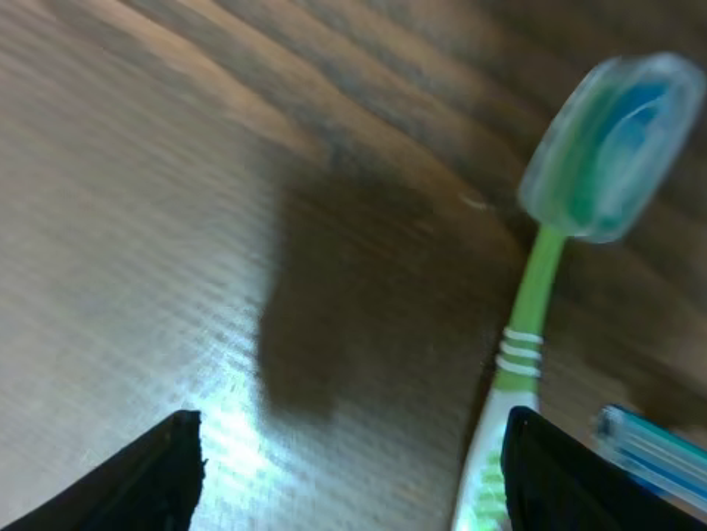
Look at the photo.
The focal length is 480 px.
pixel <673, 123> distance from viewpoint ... 9.1 cm.
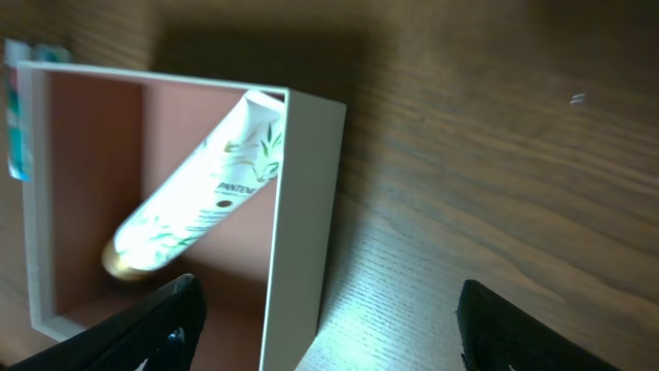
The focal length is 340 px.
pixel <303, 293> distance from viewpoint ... 22.4 cm.
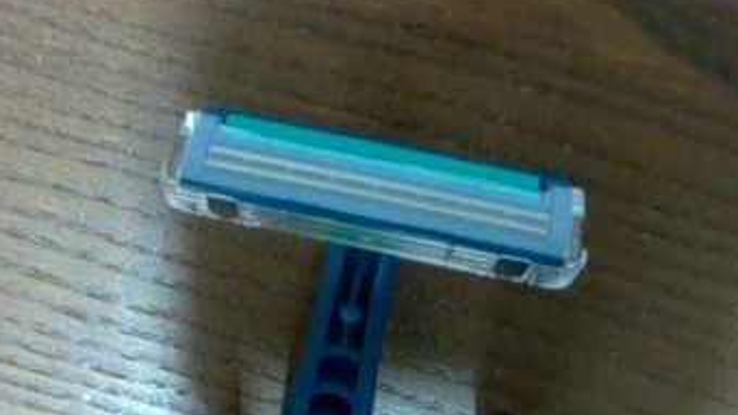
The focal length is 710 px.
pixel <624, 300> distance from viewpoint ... 9.2 cm.
